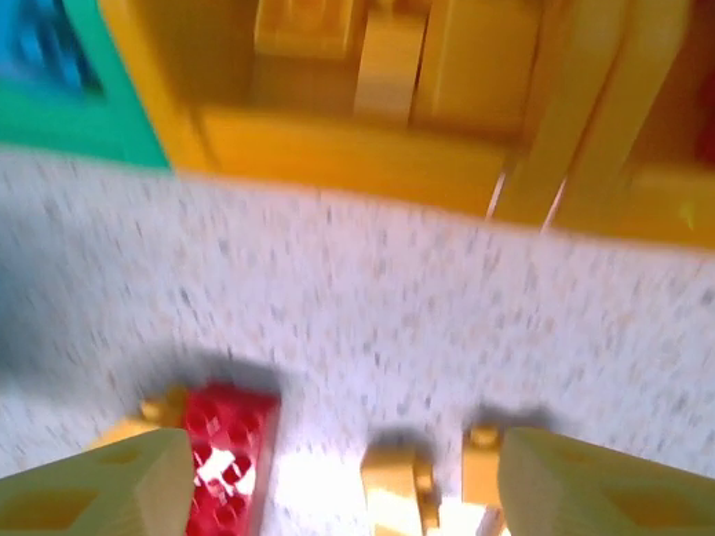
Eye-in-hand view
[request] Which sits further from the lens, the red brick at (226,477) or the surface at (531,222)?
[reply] red brick at (226,477)
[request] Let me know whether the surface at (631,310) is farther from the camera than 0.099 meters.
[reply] Yes
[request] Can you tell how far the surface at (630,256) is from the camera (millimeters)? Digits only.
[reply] 185
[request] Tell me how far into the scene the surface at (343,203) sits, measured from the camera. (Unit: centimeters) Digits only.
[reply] 20
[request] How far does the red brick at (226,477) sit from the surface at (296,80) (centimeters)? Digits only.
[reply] 15
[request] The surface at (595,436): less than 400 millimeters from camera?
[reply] Yes
